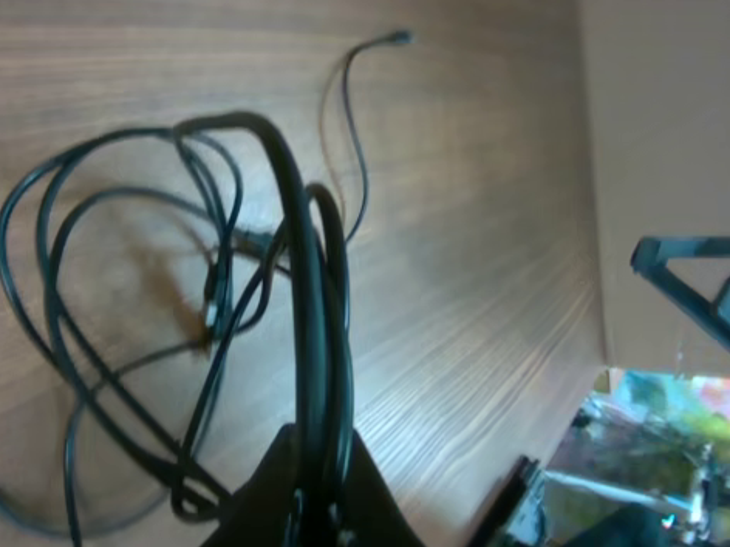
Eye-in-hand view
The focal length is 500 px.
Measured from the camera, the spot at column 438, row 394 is 476 mm away.
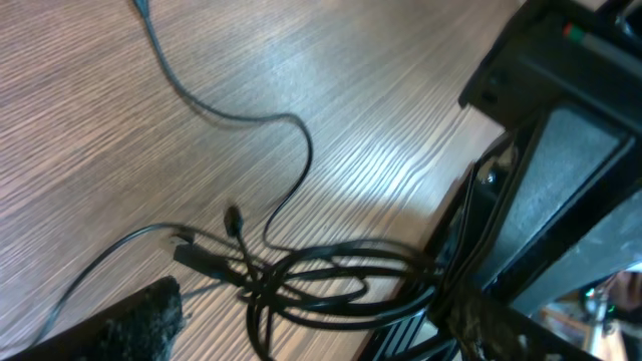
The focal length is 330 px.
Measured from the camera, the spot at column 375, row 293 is 415 mm away.
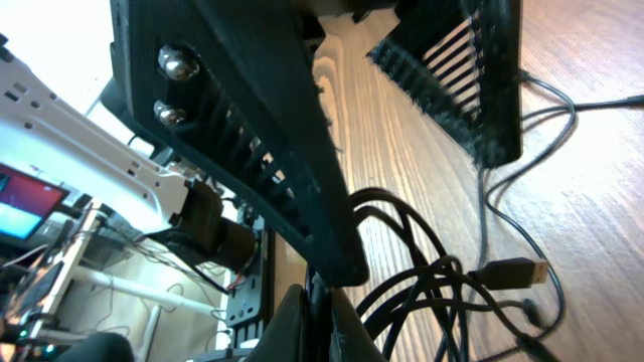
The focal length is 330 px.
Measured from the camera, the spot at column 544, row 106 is 307 mm away.
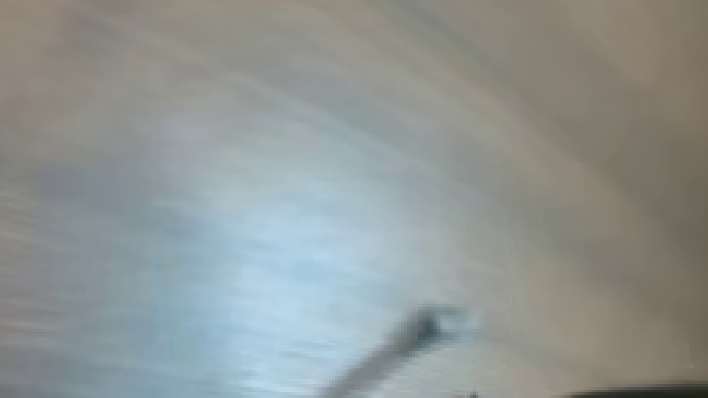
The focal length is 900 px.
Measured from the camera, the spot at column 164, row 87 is 277 mm away.
